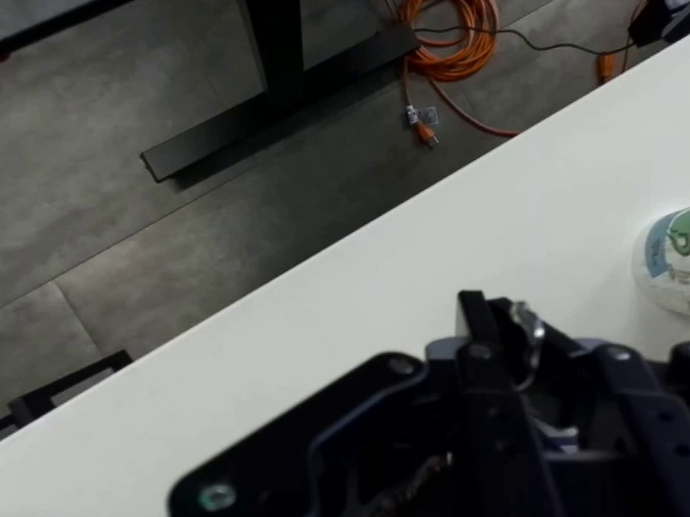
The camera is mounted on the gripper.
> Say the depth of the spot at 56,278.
around 1.192 m
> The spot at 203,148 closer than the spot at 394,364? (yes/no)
no
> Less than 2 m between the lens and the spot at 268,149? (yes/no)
yes
